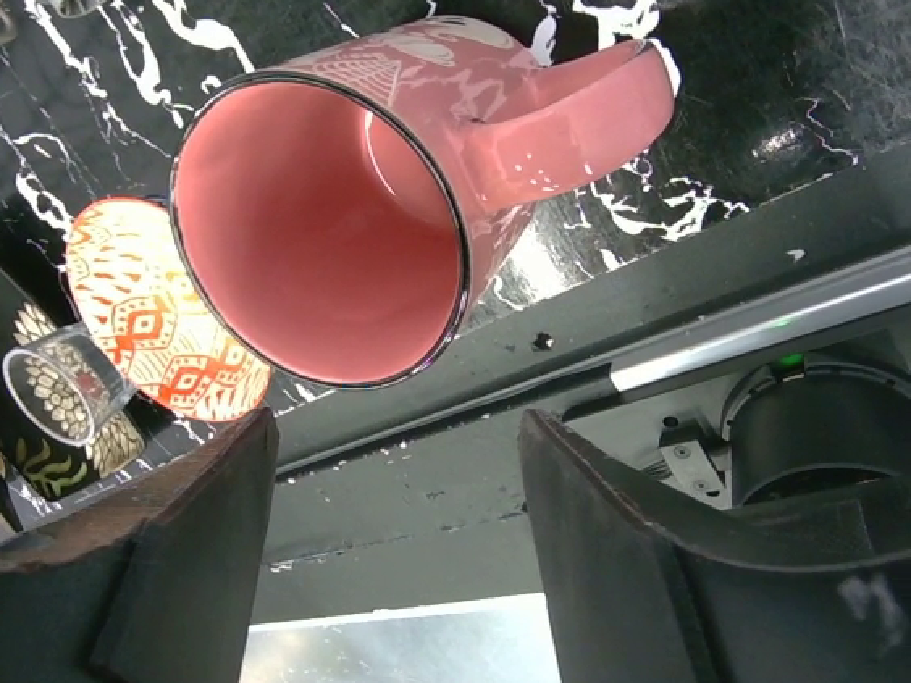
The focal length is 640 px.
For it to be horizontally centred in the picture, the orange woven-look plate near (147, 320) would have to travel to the right.
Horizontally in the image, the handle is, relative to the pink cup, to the right.
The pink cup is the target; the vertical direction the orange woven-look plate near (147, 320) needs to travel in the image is up.
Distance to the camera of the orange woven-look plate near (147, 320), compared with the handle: farther.
